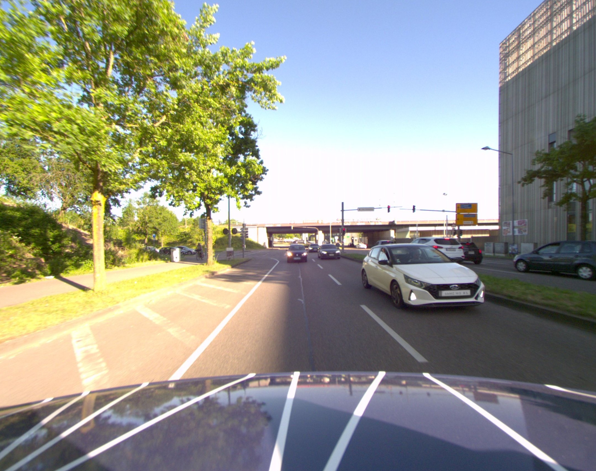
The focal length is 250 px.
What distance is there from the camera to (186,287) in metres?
10.2

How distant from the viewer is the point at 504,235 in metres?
32.6

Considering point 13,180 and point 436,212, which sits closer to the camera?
point 13,180

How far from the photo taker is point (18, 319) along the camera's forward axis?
5.69m

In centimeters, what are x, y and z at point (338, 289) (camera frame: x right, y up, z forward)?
(145, -192, 893)

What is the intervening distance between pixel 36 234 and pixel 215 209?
8936 mm

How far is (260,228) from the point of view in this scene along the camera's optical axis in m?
73.4

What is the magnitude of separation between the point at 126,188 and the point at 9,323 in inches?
178

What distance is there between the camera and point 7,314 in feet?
19.6

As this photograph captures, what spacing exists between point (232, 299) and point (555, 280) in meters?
12.4

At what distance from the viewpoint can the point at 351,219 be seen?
70271mm

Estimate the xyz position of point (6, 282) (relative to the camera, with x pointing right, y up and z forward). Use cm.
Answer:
(-1170, -190, 1000)

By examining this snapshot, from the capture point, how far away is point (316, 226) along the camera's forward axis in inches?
2894

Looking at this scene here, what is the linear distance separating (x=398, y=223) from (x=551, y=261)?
6126 centimetres

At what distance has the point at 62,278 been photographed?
11659 millimetres

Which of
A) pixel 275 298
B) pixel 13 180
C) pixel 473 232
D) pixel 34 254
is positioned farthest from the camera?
pixel 473 232

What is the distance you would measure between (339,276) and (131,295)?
8.44 meters

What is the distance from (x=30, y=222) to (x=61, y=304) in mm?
9349

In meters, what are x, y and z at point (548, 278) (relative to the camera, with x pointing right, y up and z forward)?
(10.60, -1.82, 10.62)

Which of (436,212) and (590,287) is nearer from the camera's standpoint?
(590,287)

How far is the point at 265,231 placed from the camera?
240 ft

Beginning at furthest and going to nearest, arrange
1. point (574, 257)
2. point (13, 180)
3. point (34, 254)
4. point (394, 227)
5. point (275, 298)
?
point (394, 227) > point (13, 180) > point (34, 254) > point (574, 257) > point (275, 298)
